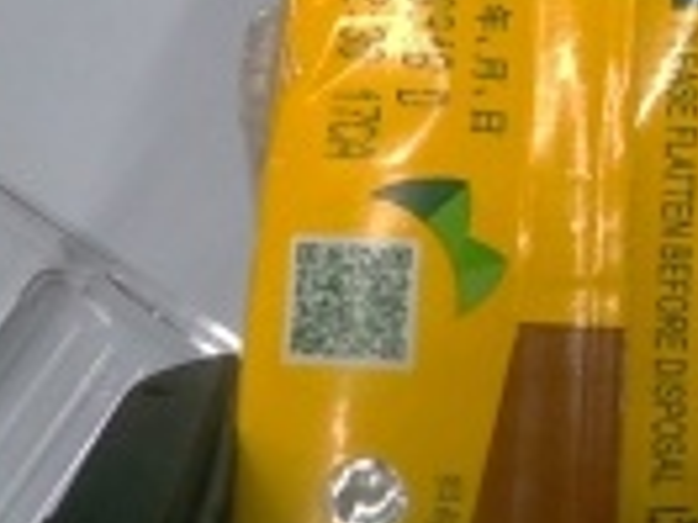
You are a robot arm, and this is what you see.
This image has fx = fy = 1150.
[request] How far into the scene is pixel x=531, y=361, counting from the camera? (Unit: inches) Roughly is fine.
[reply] 4 in
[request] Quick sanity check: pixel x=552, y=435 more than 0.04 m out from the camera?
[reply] Yep
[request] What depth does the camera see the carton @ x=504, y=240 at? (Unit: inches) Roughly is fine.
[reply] 4 in
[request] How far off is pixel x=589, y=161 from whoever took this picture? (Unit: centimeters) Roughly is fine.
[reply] 9 cm
